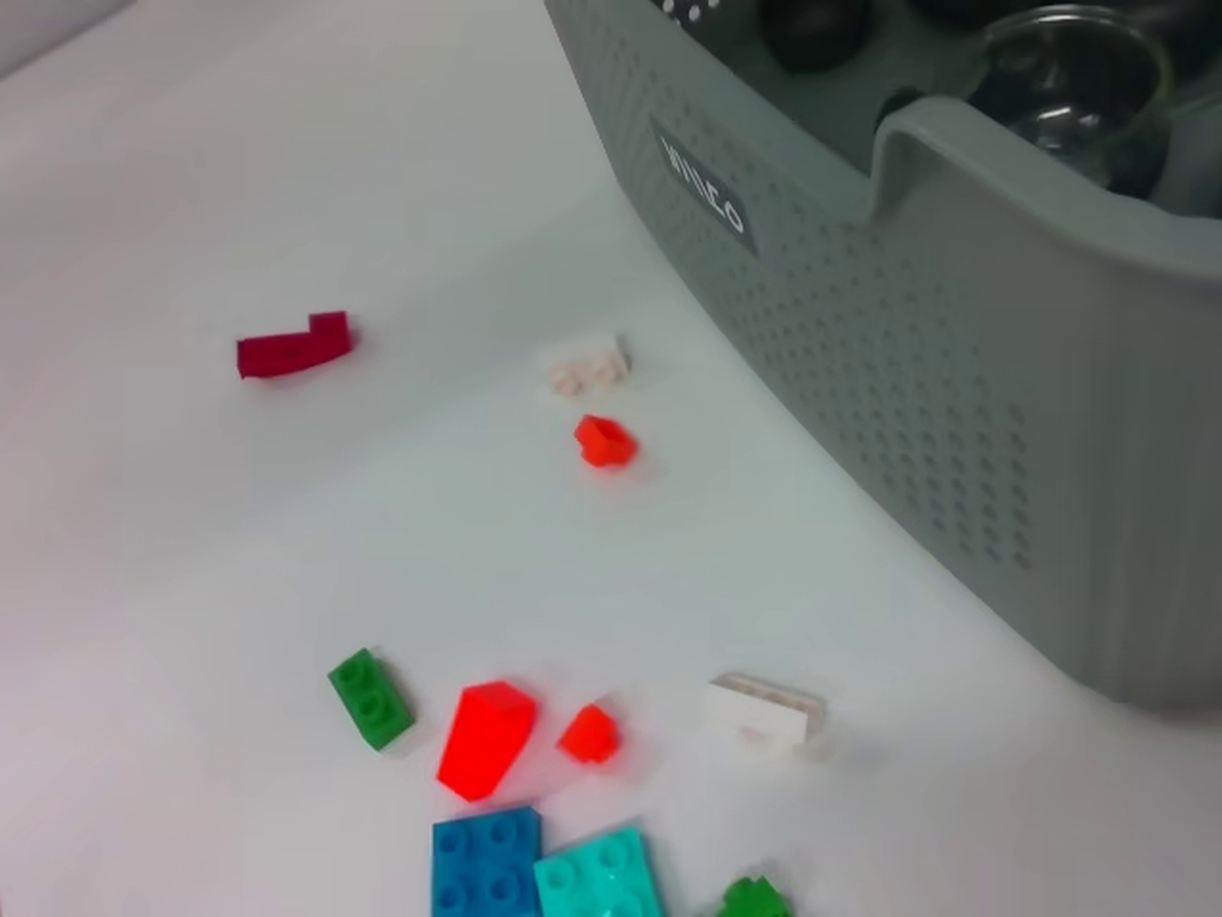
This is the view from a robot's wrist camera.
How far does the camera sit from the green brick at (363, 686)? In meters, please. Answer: 0.39 meters
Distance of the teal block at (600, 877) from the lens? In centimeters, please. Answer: 33 centimeters
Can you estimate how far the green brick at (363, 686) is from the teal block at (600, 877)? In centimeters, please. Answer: 11 centimeters
